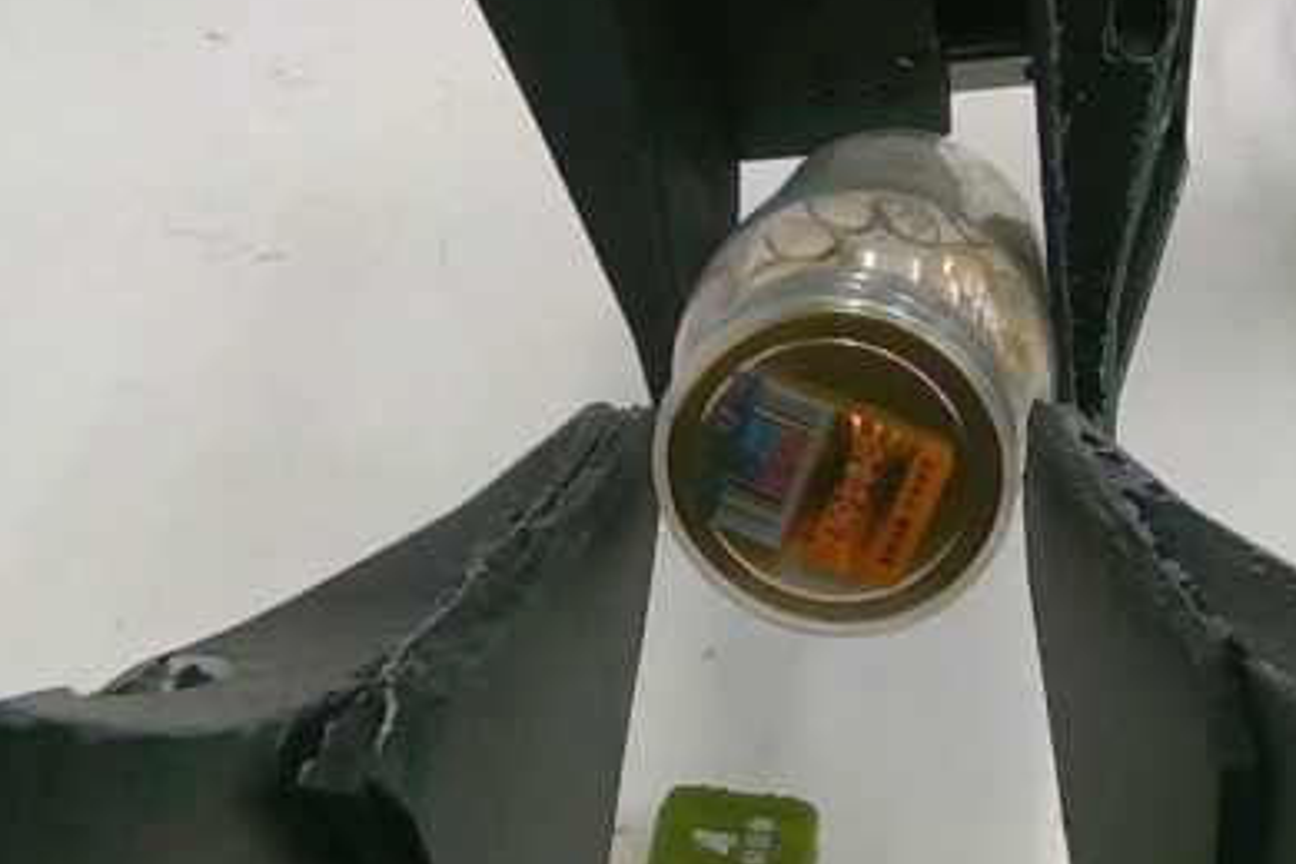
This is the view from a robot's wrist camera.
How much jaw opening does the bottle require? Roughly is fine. 0.04 metres
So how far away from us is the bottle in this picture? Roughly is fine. 0.14 metres
